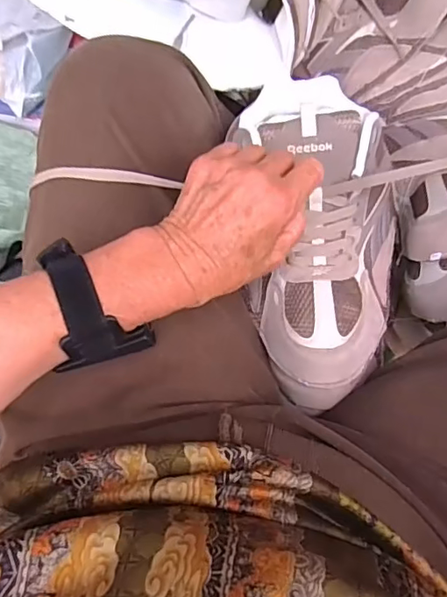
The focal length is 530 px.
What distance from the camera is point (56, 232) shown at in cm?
41.4

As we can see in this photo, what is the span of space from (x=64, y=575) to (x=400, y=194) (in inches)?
16.07

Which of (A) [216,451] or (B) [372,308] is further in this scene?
(B) [372,308]

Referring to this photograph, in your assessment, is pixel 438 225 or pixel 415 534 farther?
pixel 438 225

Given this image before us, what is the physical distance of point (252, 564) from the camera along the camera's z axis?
226mm

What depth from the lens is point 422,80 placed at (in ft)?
1.575

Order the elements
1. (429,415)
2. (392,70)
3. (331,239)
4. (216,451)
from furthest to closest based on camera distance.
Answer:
(392,70)
(331,239)
(429,415)
(216,451)

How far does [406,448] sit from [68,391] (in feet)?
0.828

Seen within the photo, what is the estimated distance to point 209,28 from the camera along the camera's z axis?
0.486 meters

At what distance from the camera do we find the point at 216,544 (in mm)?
235

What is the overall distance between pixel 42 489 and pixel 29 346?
103mm

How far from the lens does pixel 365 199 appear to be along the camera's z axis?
425 mm

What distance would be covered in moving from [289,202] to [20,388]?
0.195 metres

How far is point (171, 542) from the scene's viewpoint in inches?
9.33

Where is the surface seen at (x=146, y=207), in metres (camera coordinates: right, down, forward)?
(-0.056, -0.068, 0.406)

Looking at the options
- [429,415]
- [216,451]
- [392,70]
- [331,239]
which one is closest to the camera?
[216,451]

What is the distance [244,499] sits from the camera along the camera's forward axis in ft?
0.993

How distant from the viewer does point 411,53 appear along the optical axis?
479mm

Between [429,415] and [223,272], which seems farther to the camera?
[429,415]

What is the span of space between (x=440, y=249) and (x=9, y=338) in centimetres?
34.1

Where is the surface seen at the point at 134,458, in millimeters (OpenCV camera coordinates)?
(-54, 99, 330)

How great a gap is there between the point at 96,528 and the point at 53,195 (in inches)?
10.11

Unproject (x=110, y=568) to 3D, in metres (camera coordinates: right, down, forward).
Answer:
(-0.049, 0.118, 0.233)
